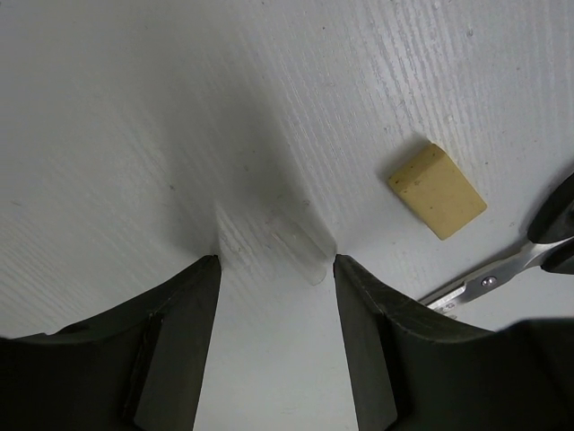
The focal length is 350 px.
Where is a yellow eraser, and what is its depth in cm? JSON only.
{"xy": [429, 181], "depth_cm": 12.4}
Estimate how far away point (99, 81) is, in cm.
10.8
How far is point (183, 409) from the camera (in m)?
0.099
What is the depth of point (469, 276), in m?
0.165
